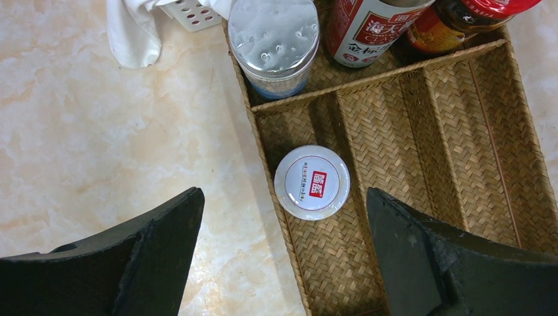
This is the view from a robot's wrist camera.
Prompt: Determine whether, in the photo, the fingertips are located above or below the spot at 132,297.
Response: Above

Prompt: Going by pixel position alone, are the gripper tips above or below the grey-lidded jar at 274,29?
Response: Below

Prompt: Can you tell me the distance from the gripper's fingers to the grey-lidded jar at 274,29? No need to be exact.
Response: 100 mm

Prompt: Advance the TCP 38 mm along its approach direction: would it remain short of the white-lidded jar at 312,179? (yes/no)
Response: Yes

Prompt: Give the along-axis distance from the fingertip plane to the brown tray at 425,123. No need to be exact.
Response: 133 mm

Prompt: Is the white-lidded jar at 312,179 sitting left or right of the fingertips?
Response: Right

